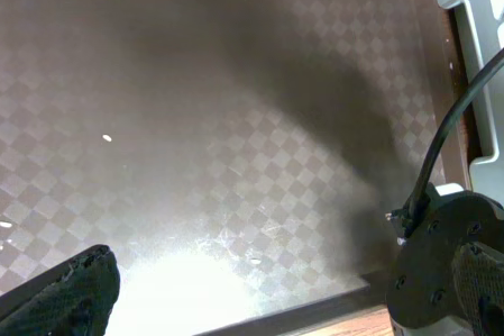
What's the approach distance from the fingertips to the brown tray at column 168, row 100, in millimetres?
About 185 millimetres
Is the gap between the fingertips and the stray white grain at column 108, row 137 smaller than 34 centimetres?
Yes
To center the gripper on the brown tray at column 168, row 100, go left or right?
Left
